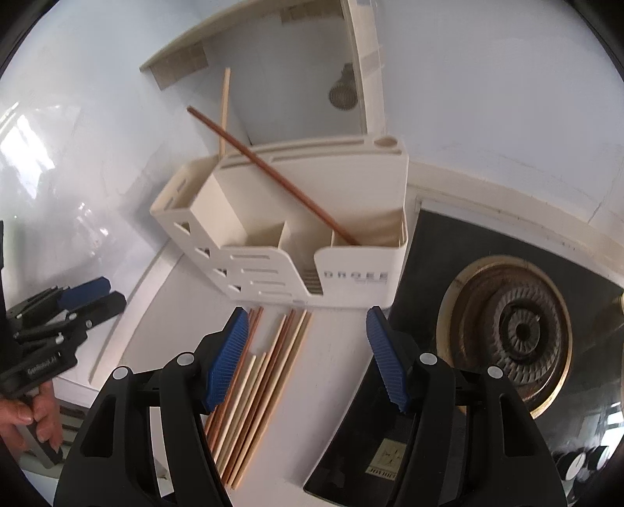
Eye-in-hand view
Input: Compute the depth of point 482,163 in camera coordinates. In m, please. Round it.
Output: 0.28
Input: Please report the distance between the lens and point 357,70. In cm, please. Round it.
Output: 18
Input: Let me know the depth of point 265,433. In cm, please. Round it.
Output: 21
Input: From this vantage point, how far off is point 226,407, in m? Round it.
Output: 0.24
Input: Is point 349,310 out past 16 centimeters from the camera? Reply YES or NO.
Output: YES.
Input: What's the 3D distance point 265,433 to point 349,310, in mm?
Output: 183
